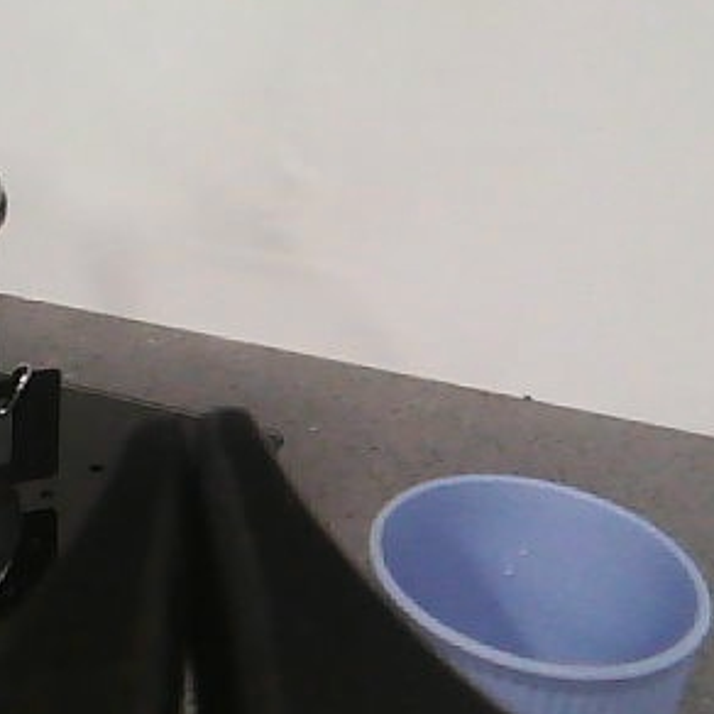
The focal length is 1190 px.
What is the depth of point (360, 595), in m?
0.081
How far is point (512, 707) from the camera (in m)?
0.273
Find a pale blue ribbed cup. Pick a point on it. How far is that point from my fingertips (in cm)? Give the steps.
Where the fingertips would meet: at (202, 505), depth ≈ 11.7 cm
Pale blue ribbed cup: at (546, 590), depth ≈ 34.0 cm
Forward = object depth - fingertip depth = 34.0 - 11.7 = 22.3 cm
Right of the fingertips ≈ 9.8 cm
Down from the fingertips ≈ 8.4 cm
Straight-line distance = √(forward² + right² + down²) = √(22.3² + 9.8² + 8.4²) = 25.8 cm
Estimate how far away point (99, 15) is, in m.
0.659
